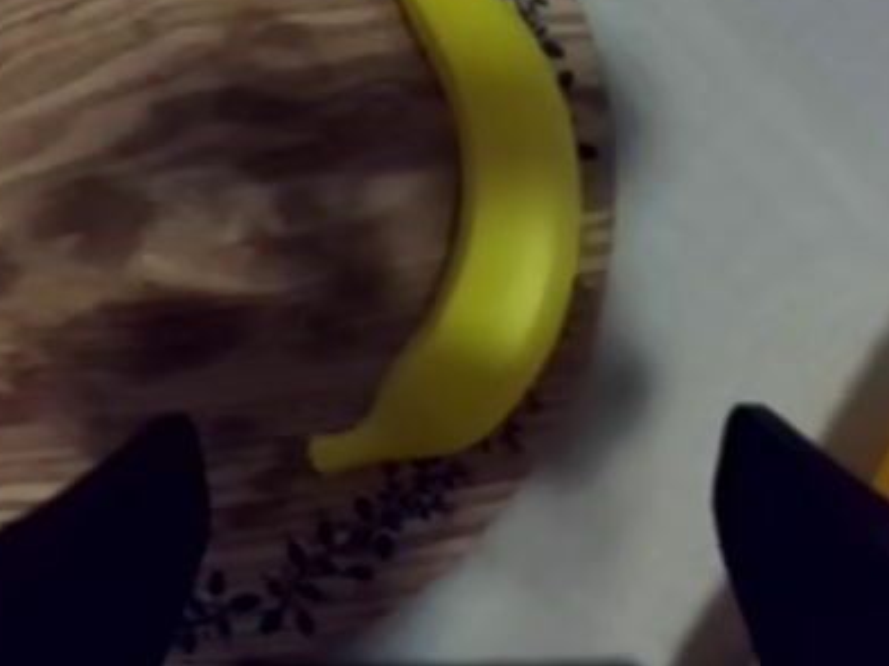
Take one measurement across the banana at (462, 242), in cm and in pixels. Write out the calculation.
Actual size ≈ 12.4 cm
Edge pixels: (424, 455), (506, 4)
Apparent size = √((506 − 424)² + (455 − 4)²) = 458 px
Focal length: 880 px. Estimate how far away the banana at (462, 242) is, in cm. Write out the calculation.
Distance from the camera = focal length × actual size / apparent size = 880 × 12.4 / 458 = 23.8 cm
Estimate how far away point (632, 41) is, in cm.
27.3
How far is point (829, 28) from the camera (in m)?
0.287
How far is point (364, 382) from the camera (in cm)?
24.7
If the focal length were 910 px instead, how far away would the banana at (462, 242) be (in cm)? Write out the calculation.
Distance from the camera = focal length × actual size / apparent size = 910 × 12.4 / 458 = 24.6 cm
